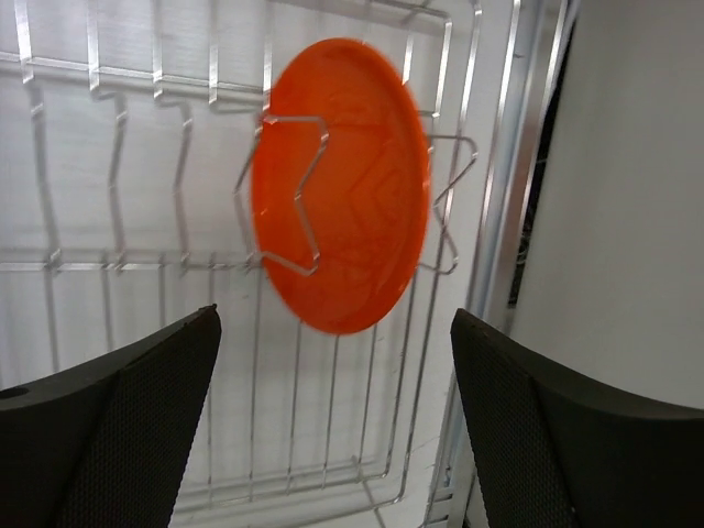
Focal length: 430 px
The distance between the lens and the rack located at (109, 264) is 27.6 centimeters.
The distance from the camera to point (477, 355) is 12.0 centimeters.
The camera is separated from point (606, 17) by 36.4 centimeters.
